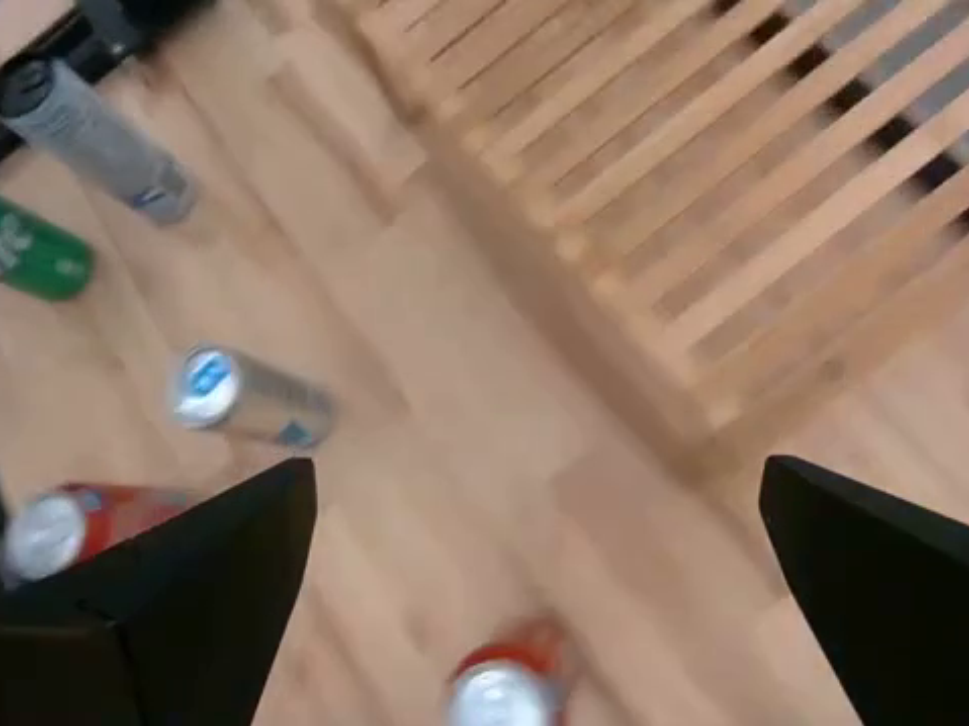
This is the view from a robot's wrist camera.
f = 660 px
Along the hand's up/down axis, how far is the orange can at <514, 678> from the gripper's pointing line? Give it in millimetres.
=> 203 millimetres down.
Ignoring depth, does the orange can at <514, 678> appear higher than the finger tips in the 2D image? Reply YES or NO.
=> NO.
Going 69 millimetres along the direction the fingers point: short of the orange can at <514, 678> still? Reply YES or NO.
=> YES.
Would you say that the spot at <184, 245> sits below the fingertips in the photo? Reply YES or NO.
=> NO.
